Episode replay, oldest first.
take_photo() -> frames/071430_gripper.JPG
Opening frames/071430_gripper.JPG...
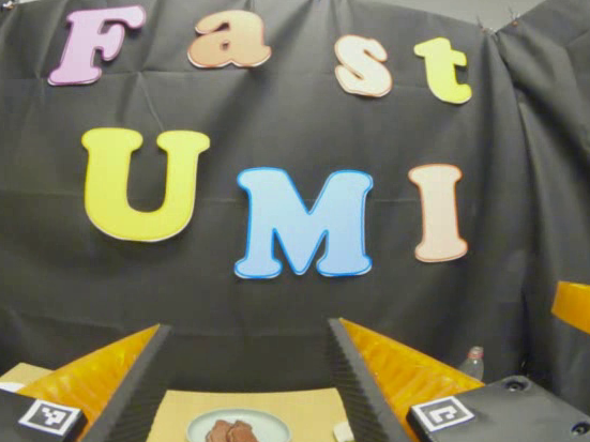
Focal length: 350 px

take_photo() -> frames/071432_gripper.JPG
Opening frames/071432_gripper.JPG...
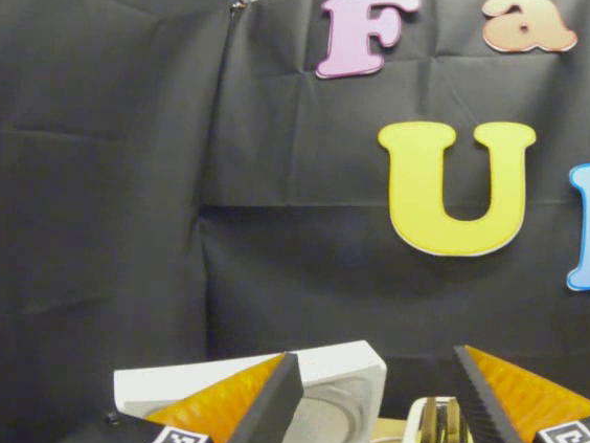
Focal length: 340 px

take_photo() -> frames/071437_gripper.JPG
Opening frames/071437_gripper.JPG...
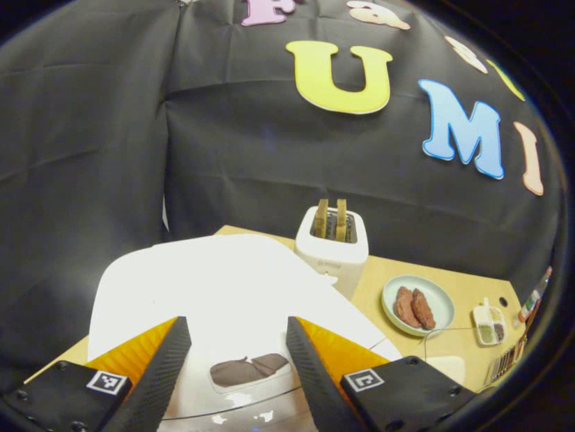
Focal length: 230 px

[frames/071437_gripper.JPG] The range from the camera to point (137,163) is 65.3 cm.
